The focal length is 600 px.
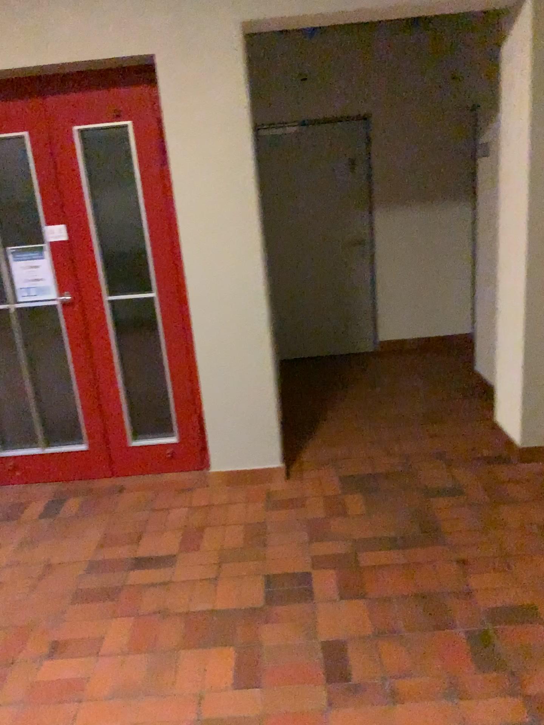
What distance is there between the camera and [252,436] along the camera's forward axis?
3.29 meters

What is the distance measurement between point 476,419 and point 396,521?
1.31 m

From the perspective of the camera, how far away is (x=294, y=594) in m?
2.42

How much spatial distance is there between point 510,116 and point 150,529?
2.73 m

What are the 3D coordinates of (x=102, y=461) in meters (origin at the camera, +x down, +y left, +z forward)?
(0.63, 0.99, 3.55)

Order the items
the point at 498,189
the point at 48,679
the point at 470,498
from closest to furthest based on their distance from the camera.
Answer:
1. the point at 48,679
2. the point at 470,498
3. the point at 498,189

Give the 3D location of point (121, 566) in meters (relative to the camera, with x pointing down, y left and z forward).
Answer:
(0.95, 0.67, 2.70)

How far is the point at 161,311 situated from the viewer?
3.29 m

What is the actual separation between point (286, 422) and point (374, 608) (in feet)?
6.24

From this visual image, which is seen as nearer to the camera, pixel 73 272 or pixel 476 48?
pixel 73 272

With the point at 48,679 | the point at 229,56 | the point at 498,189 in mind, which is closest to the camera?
the point at 48,679

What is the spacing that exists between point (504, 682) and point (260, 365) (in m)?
1.78

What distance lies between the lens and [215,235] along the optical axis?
2979mm

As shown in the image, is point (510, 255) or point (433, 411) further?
point (433, 411)

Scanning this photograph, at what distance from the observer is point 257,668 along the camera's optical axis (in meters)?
2.07

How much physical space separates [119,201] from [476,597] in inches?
98.3

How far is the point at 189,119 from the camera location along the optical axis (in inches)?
111

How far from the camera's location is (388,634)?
2.16 m

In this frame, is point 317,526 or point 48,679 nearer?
point 48,679

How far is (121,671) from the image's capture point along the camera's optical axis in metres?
2.12

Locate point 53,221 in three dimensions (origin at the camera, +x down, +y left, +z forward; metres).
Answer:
(-0.71, 1.15, 3.18)

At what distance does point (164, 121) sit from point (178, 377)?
134cm

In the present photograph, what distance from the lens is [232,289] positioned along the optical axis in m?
3.06
